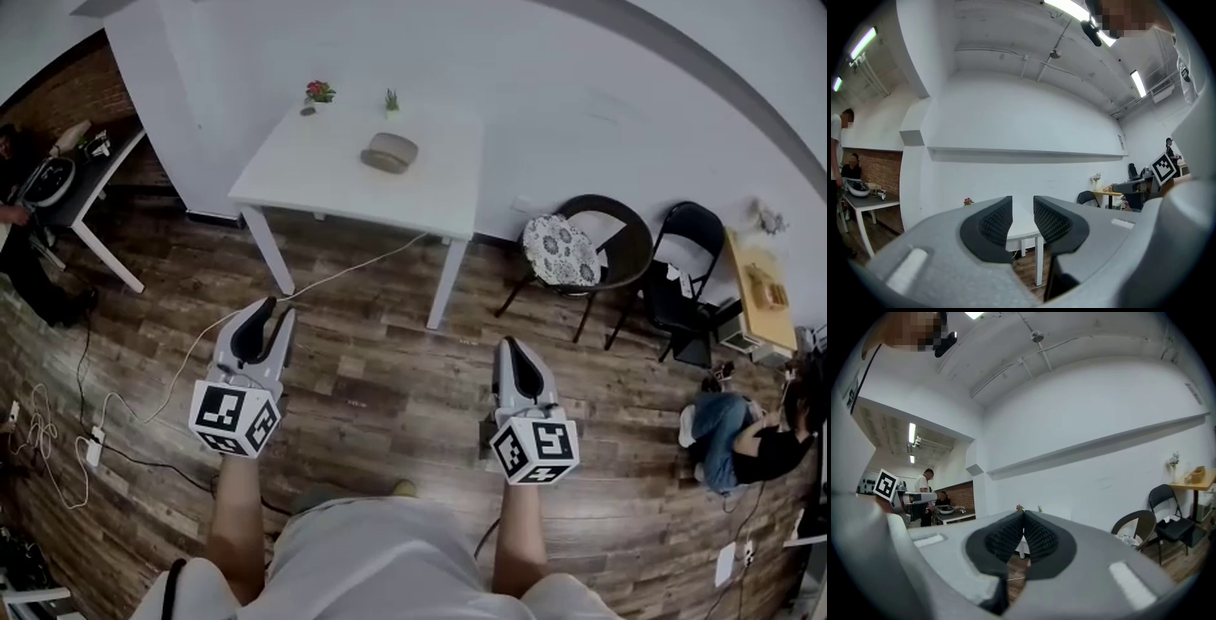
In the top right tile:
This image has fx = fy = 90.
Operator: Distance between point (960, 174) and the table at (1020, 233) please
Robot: 97.8 cm.
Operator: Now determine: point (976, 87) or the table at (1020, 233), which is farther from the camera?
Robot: Point (976, 87).
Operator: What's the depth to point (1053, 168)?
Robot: 143.9 cm.
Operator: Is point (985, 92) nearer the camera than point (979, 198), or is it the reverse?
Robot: Point (979, 198).
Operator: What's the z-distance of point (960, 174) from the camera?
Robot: 101.9 cm.
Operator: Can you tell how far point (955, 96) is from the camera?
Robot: 110.1 cm.
